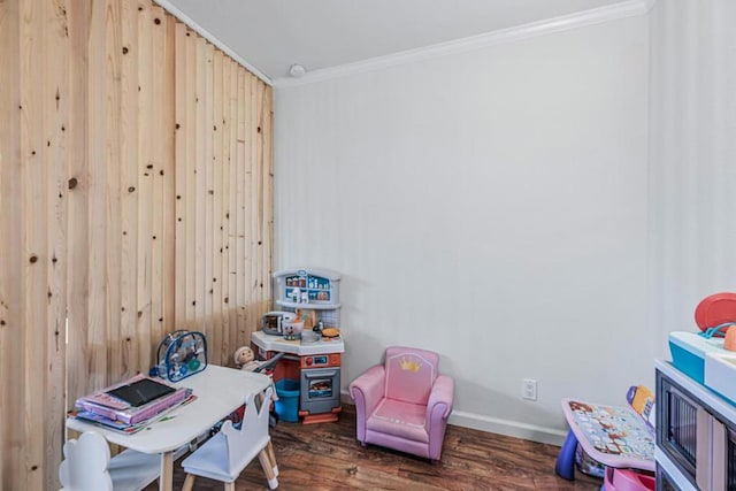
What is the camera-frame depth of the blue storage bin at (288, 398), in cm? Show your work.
Edge pixels: (287, 378), (286, 422)
Physical span across the view ≈ 32.0 cm
Apparent span = √((287 - 286)² + (422 - 378)²) = 44 px
Focal length ≈ 320 px
Depth = focal length × physical span / apparent span = 320 × 32.0 / 44 = 232.7 cm
